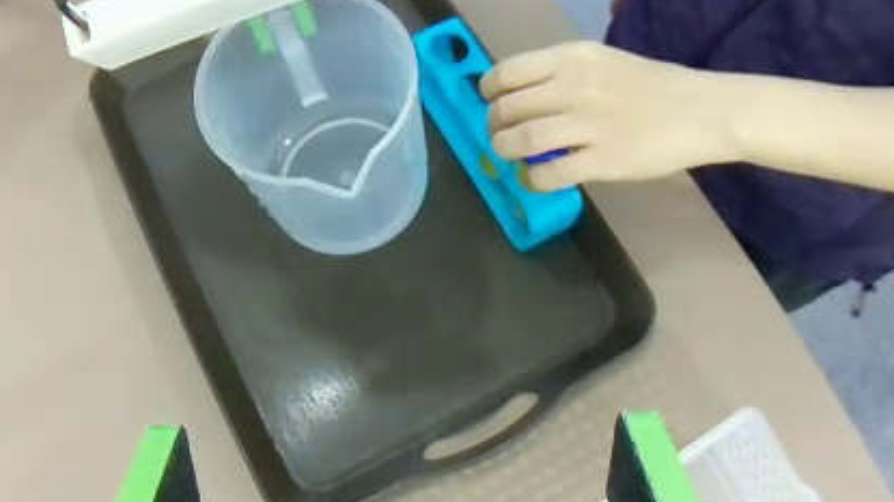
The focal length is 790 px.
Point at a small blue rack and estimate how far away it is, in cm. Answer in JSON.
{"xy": [455, 61], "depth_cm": 56.6}
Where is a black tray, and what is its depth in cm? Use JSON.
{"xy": [358, 371], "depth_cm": 51.9}
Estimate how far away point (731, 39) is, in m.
0.547
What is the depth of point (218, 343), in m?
0.525
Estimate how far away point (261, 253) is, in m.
0.554
